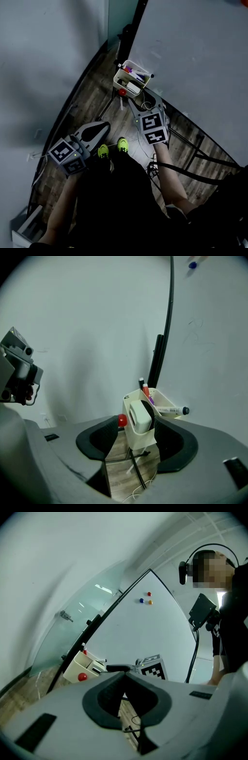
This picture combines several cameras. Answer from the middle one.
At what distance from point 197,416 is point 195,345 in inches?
5.14

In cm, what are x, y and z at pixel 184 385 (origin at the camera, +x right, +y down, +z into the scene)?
(12.0, 1.1, 11.5)

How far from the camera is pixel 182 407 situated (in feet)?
0.348

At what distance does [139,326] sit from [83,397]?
819 mm

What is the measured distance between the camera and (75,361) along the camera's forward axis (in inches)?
21.21

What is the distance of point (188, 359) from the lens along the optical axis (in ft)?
0.353

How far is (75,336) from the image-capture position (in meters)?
0.472

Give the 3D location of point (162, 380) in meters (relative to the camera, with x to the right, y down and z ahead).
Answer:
(0.107, 0.001, 0.183)

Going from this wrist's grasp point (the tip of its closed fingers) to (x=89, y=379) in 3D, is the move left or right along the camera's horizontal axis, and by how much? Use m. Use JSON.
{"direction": "left", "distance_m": 0.310}

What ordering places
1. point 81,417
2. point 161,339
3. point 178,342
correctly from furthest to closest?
point 81,417 > point 161,339 > point 178,342

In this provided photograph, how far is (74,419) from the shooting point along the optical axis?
721 mm

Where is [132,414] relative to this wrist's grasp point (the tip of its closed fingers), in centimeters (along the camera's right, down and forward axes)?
(0.4, 0.9, 1.5)

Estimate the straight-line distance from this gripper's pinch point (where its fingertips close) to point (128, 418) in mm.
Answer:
51

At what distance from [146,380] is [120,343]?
0.455 m

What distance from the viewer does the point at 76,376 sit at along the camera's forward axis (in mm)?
582

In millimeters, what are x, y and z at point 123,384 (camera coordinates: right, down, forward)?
(-3, 45, 715)

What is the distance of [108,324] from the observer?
49.3 cm

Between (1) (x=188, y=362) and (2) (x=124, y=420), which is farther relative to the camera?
(2) (x=124, y=420)

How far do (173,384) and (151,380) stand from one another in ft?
0.267

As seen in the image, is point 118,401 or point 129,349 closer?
point 129,349

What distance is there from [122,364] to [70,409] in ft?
2.316

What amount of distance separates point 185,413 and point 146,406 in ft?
0.251

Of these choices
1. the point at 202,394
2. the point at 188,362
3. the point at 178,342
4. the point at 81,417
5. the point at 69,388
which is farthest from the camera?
the point at 81,417

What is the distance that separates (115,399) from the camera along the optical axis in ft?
2.485

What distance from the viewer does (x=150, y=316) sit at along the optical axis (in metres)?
0.522

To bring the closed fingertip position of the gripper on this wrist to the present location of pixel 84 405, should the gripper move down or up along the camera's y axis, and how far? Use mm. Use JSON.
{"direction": "down", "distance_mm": 201}

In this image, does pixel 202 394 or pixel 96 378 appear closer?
pixel 202 394
